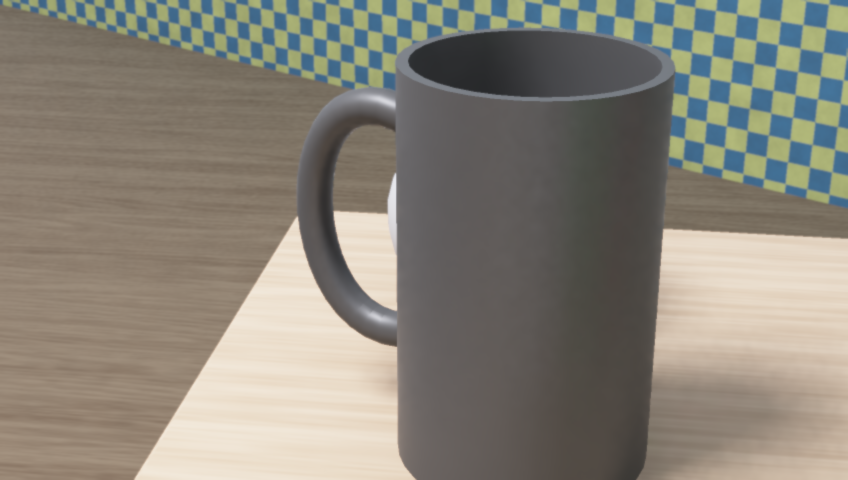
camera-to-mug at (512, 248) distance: 30.6 cm
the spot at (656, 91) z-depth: 30.5 cm
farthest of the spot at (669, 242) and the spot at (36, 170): The spot at (36, 170)
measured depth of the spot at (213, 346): 234.8 cm
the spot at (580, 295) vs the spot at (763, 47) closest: The spot at (580, 295)
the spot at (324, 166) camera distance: 36.2 cm
